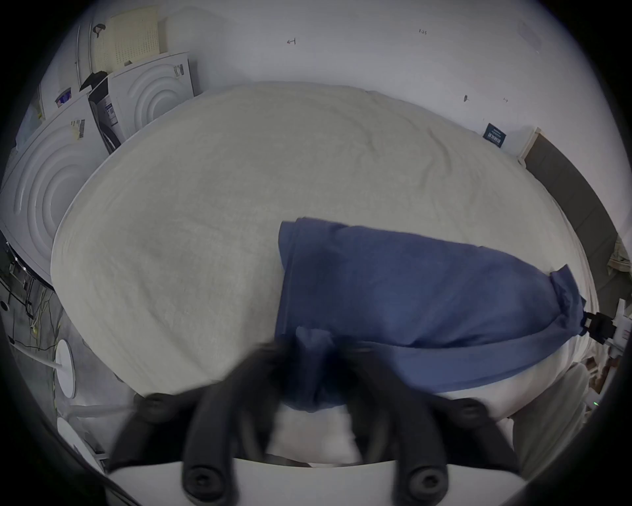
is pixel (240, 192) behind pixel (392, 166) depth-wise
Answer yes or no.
No
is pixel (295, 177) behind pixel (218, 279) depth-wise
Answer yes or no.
Yes
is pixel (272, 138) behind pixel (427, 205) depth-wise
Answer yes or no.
Yes
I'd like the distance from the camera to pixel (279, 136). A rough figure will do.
27 cm
